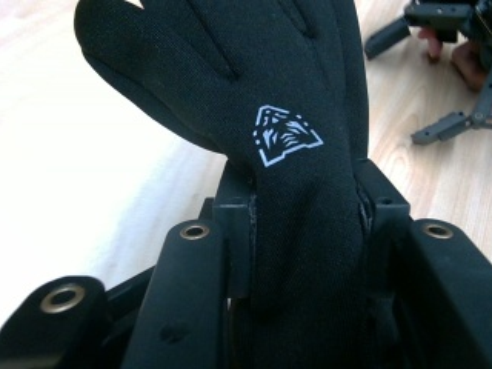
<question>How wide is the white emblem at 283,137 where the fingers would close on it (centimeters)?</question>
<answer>Just about 1.5 cm.</answer>
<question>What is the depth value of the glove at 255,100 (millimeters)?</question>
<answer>The depth is 90 mm.</answer>
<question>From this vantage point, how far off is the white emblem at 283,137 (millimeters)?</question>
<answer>I'd estimate 87 mm.</answer>
